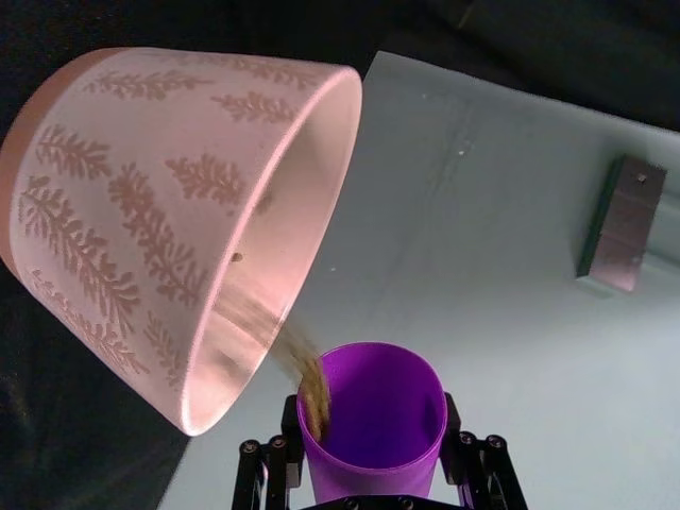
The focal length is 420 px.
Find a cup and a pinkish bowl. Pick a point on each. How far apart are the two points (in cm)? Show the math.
Cup: pixel (372, 422), depth ≈ 16.6 cm
Pinkish bowl: pixel (160, 235), depth ≈ 9.0 cm
Difference in the image plane ≈ 8.8 cm
Depth difference = 16.6 − 9.0 = 7.6 cm
Distance = √(difference in the image plane² + depth difference²) = √(8.8² + 7.6²) = 11.6 cm
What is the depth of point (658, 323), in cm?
77.8
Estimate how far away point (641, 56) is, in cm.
72.2
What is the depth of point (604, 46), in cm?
73.1
